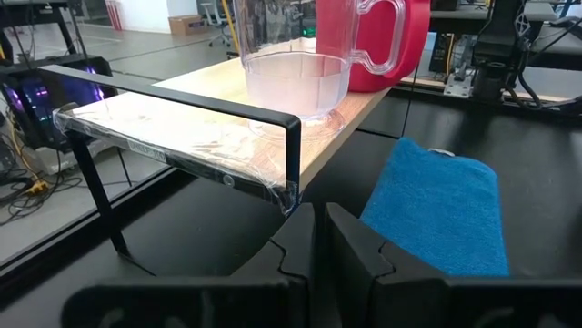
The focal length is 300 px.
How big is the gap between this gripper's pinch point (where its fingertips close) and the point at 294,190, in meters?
0.031

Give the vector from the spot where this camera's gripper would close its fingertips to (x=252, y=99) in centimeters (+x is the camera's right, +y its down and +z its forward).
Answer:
(-3.5, -6.0, 7.0)

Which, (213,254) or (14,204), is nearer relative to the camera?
(213,254)

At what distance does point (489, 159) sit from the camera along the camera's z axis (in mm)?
441

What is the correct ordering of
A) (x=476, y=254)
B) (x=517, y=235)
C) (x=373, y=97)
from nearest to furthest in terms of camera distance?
(x=373, y=97)
(x=476, y=254)
(x=517, y=235)

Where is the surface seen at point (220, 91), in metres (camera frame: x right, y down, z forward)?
(-0.066, -0.068, 0.266)

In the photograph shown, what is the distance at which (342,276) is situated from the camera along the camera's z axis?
8.2cm

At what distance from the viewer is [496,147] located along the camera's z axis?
1.562ft

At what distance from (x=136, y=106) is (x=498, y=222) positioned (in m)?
0.376

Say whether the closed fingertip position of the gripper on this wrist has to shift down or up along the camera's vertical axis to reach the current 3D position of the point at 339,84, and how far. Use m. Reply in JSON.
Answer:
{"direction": "up", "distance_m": 0.067}

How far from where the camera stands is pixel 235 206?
0.359m

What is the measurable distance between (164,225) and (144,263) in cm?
5.3

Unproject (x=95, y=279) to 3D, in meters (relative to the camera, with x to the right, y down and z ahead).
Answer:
(-0.186, 0.105, 0.273)

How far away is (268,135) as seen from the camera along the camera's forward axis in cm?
18.4

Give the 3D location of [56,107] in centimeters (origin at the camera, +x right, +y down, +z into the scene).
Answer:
(-144.3, -36.6, 177.7)

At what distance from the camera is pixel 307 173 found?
6.27 inches

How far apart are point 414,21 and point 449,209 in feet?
0.772

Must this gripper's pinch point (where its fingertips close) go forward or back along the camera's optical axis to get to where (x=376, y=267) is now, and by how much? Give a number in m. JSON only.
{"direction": "back", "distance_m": 0.048}

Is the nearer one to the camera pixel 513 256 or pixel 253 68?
pixel 253 68

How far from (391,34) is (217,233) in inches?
10.02

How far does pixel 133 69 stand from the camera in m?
3.753

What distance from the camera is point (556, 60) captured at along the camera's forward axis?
2.874ft

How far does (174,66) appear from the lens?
3.893 m

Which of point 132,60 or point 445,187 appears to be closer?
point 445,187

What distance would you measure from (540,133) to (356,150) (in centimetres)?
34.1

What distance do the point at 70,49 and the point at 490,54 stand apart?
8.843 feet

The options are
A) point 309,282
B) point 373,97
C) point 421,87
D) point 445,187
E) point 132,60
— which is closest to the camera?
point 309,282
